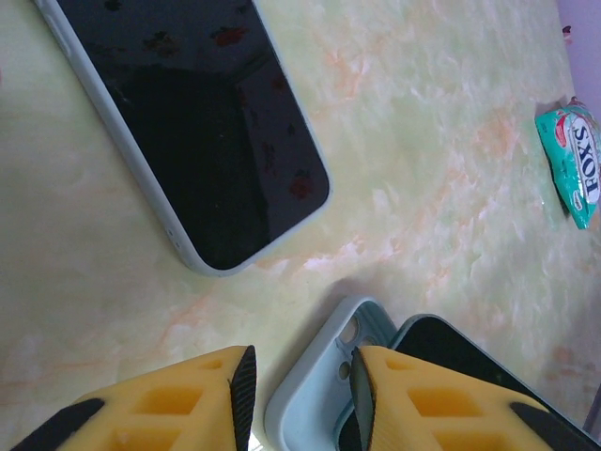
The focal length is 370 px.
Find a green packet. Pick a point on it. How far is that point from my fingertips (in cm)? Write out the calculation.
Where the fingertips would meet: pixel (304, 340), depth ~ 9.5 cm
Green packet: pixel (568, 131), depth ~ 39.5 cm
Forward = object depth - fingertip depth = 39.5 - 9.5 = 30.0 cm
Right of the fingertips ~ 28.9 cm
Down from the fingertips ~ -13.1 cm
Straight-line distance = sqrt(forward**2 + right**2 + down**2) = sqrt(30.0**2 + 28.9**2 + (-13.1)**2) = 43.7 cm
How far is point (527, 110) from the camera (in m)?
0.384
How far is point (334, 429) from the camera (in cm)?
15.5
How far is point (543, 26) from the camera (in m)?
0.466
